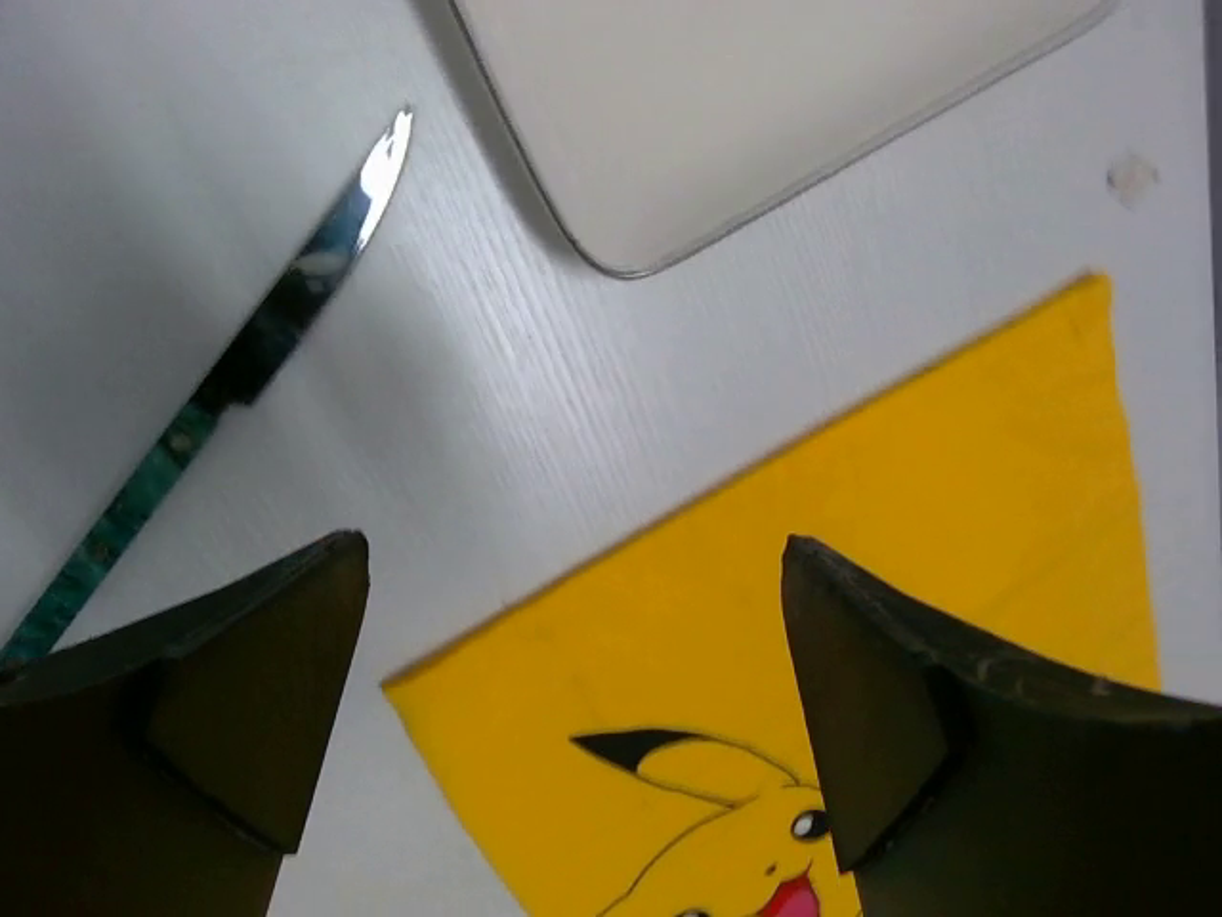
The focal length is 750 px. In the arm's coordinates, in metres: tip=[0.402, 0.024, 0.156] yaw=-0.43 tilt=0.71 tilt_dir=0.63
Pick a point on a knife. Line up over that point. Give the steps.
Knife: pixel (316, 272)
Spot straight below the gripper: (438, 414)
Offset right in the image ~ -0.037 m
Offset up in the image ~ 0.052 m
Image right, in the arm's axes = (cos(yaw), sin(yaw)) = (cos(-0.43), sin(-0.43)) = (0.909, -0.417)
Image up, in the arm's axes = (-sin(yaw), cos(yaw)) = (0.417, 0.909)
Move = offset right * image right + offset up * image up = -0.037 * (0.909, -0.417) + 0.052 * (0.417, 0.909) = (-0.012, 0.063) m
Goal = tip + move = (0.402, 0.024) + (-0.012, 0.063) = (0.390, 0.087) m
Length of the move = sqrt((-0.012)**2 + 0.063**2) = 0.064 m
Lined up before the move (within 0.02 m)? 0.064 >= 0.02, so no
